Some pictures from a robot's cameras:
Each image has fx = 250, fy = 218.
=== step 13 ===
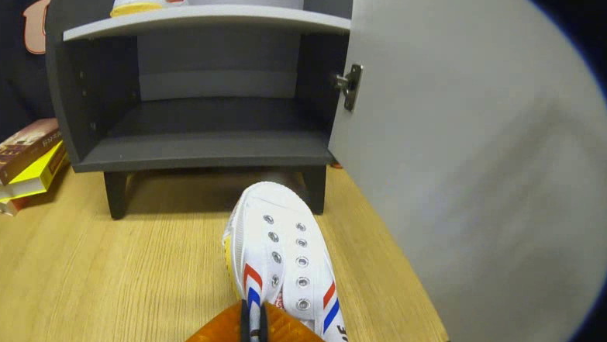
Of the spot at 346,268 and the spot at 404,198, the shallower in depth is the spot at 404,198.
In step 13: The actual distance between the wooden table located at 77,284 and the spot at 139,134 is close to 25.9 cm.
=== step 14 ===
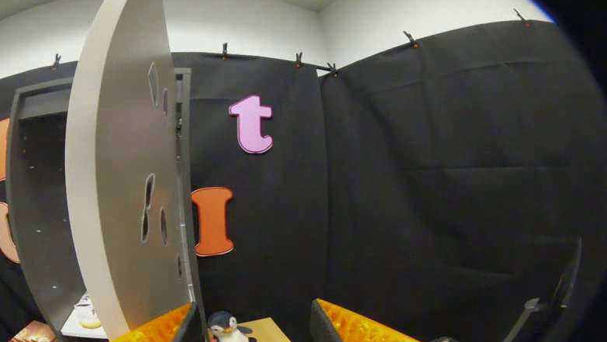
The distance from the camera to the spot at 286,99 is 129.3 cm.
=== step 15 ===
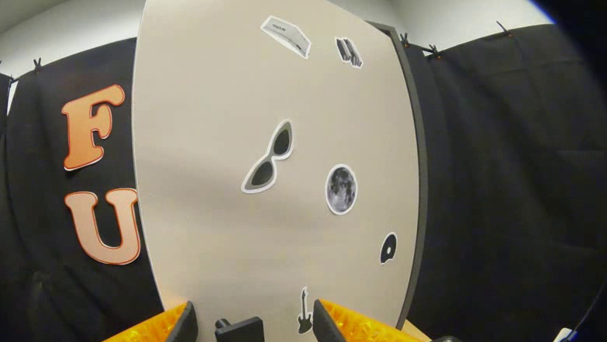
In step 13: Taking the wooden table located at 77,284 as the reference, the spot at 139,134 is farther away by 13.0 cm.
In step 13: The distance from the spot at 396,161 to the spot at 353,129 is 8.6 cm.
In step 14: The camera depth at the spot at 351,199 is 123.9 cm.
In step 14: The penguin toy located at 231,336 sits 68.5 cm from the camera.
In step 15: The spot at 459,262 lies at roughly 106.7 cm from the camera.
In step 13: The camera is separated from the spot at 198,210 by 35.2 cm.
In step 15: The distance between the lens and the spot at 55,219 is 61.1 cm.
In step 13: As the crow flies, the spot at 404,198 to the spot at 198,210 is 28.4 cm.
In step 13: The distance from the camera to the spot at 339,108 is 32.9 cm.
